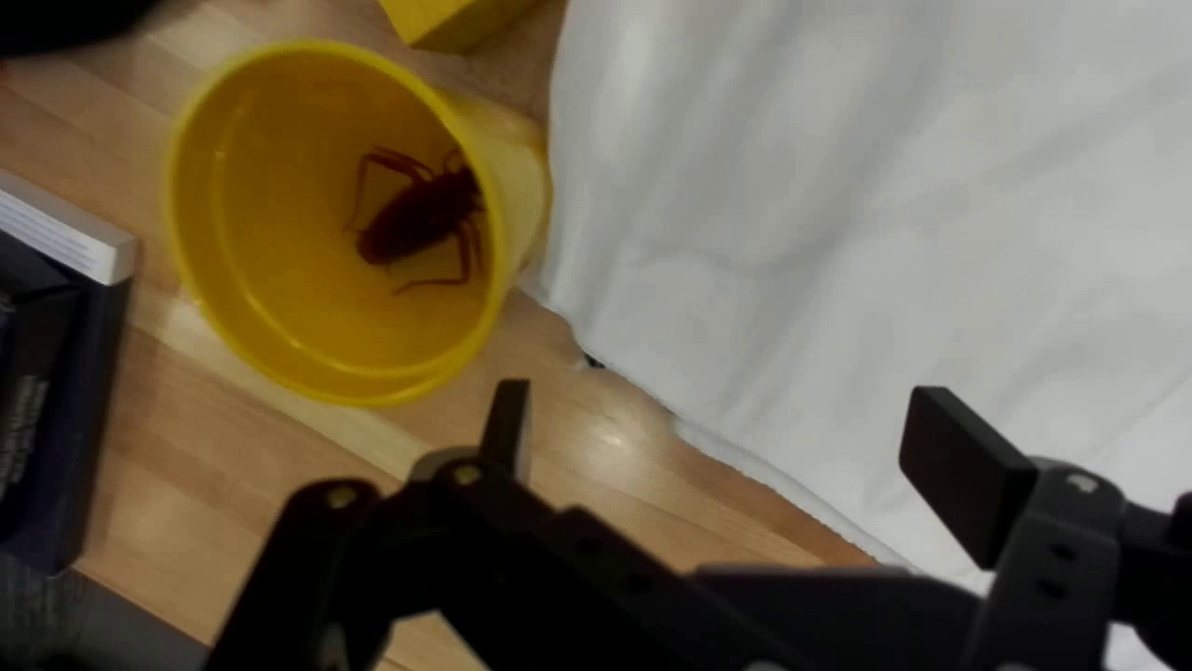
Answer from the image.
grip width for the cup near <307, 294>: 9 centimeters
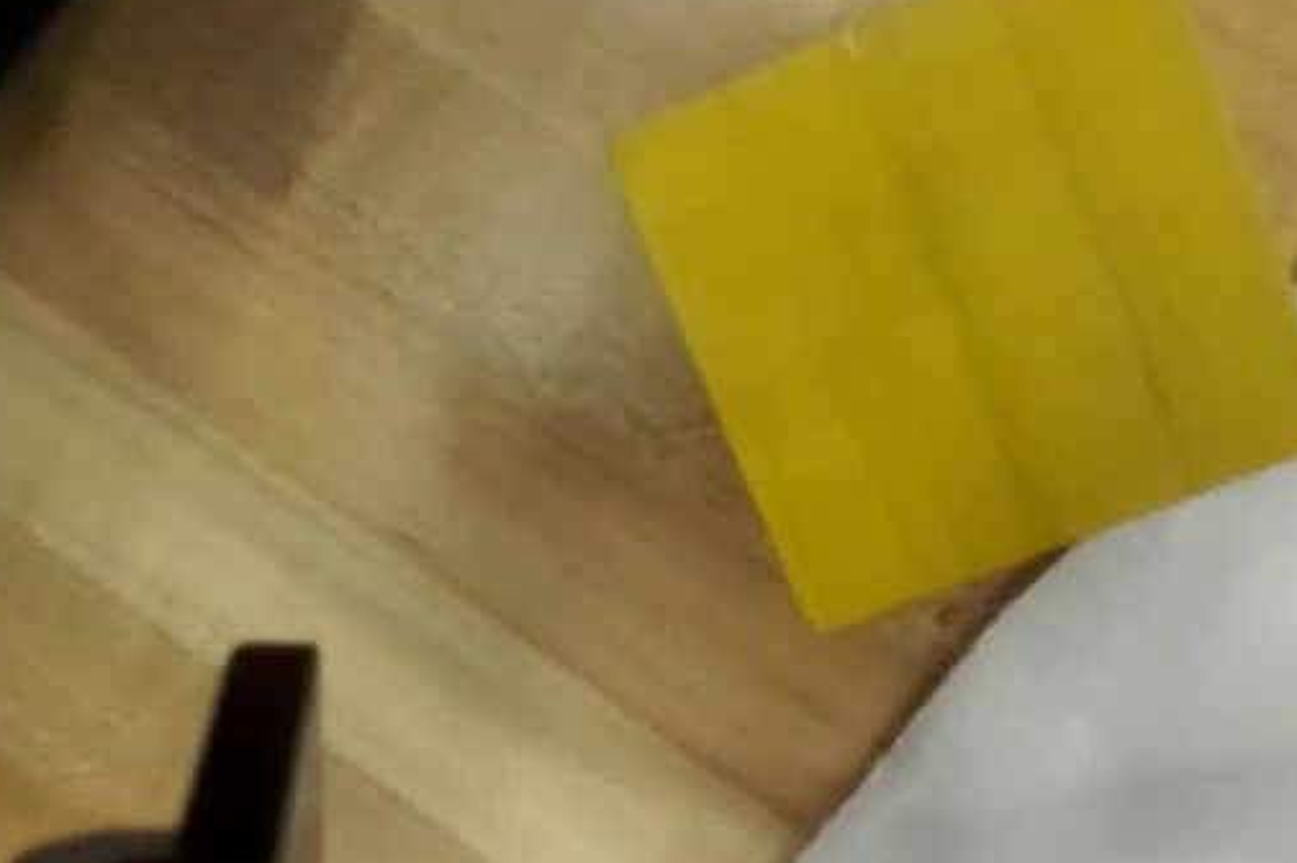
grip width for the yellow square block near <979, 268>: 5 centimeters
